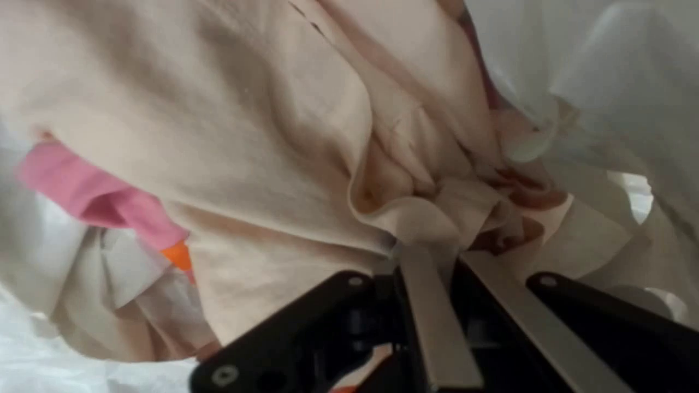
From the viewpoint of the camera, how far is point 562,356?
81 millimetres

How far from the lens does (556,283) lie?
12.0 cm

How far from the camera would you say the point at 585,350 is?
83 mm

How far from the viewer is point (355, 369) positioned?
118 millimetres

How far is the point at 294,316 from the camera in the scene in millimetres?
100

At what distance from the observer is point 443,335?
0.09 meters

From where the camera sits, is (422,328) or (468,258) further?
(468,258)

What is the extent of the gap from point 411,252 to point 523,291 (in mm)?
41

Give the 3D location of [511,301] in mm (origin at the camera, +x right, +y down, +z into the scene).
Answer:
(41, 27, 103)

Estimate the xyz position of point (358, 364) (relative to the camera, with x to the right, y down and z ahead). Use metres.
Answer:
(0.002, 0.049, 0.119)

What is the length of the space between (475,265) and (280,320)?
0.07 metres

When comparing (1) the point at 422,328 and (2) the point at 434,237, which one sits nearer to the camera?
(1) the point at 422,328

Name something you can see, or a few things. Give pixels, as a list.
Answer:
- clothing (262, 136)
- white bag (606, 71)

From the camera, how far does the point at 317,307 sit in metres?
0.10

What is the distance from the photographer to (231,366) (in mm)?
83

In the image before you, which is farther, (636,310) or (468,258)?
(468,258)
